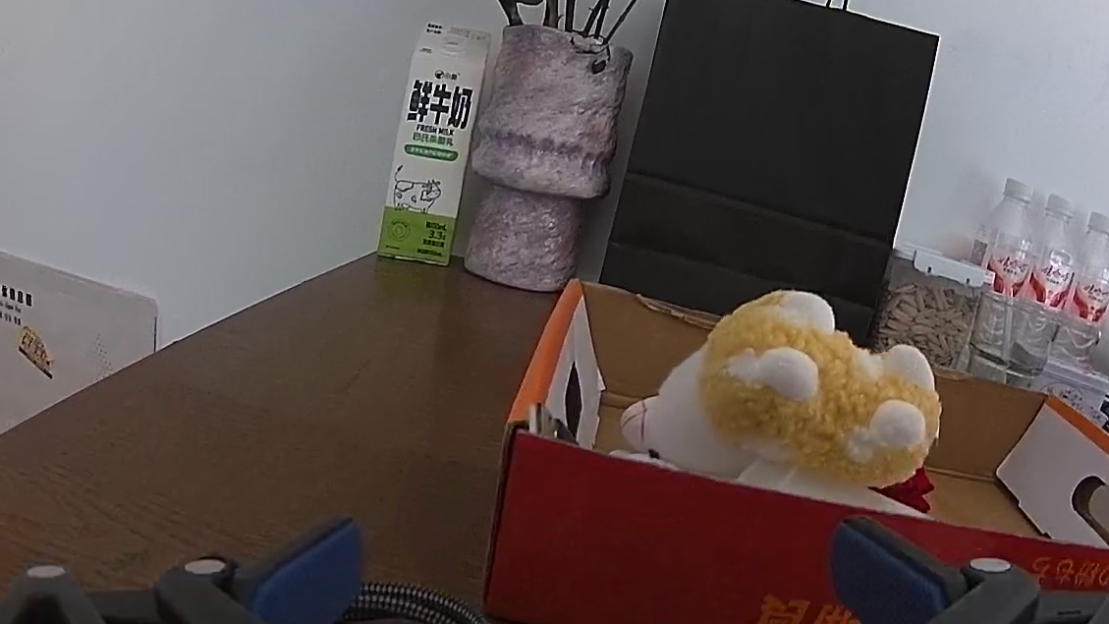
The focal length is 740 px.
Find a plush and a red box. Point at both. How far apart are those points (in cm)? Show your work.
Plush: pixel (781, 404), depth ≈ 26.0 cm
Red box: pixel (606, 545), depth ≈ 21.7 cm
Difference in the image plane ≈ 7.5 cm
Depth difference = 26.0 - 21.7 = 4.3 cm
Distance = sqrt(difference in the image plane^2 + depth difference^2) = sqrt(7.5^2 + 4.3^2) = 8.6 cm
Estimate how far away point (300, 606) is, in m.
0.10
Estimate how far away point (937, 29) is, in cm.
67.6
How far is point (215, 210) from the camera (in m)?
0.80
